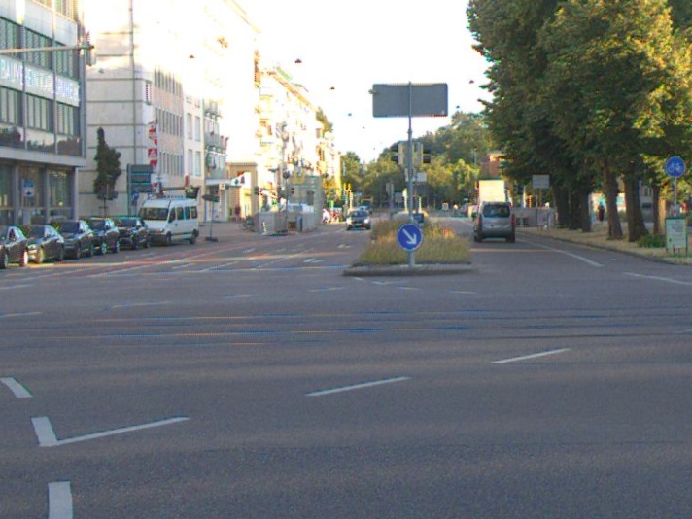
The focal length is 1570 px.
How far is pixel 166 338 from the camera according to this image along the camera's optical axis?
1931 centimetres

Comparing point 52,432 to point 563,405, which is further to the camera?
point 563,405

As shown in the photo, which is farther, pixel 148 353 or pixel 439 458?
pixel 148 353

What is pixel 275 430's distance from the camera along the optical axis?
11.2m

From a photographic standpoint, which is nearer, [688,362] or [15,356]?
[688,362]

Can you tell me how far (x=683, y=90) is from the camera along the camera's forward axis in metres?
51.7

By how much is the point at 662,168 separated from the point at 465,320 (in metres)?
34.2

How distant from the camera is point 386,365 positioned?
15.3 m

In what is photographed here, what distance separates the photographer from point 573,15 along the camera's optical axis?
5498 centimetres

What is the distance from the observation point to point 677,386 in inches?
524

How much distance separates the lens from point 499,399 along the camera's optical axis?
12.7 meters

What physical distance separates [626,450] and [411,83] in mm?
32101

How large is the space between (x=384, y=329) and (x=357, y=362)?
408 cm

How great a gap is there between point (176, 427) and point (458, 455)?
7.75 feet

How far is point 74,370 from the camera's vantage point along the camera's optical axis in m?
15.3

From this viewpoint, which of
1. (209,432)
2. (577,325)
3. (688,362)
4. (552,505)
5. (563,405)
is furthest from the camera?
(577,325)

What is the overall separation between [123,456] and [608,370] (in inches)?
227

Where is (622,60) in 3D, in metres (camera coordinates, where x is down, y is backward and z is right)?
(-6.92, -56.49, 10.07)

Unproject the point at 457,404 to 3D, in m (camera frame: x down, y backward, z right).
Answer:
(1.09, -12.37, 0.88)

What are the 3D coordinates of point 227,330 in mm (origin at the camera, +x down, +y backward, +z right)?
(859, -19986, -1475)

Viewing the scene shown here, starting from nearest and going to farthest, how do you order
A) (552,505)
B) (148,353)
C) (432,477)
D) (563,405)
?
(552,505) < (432,477) < (563,405) < (148,353)

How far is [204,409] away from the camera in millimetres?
12267

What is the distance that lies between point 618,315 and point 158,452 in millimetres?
11655
